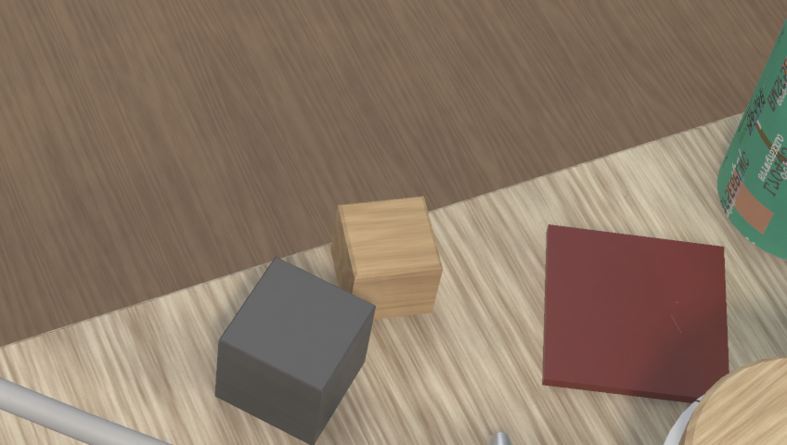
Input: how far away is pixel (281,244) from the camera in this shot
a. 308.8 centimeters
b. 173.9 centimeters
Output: b.
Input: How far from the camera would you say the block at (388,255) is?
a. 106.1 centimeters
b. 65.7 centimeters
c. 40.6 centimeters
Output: b.
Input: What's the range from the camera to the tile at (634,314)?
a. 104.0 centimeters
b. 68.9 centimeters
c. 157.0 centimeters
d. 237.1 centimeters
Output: b.
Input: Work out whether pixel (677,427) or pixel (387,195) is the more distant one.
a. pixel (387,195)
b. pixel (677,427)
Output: a.
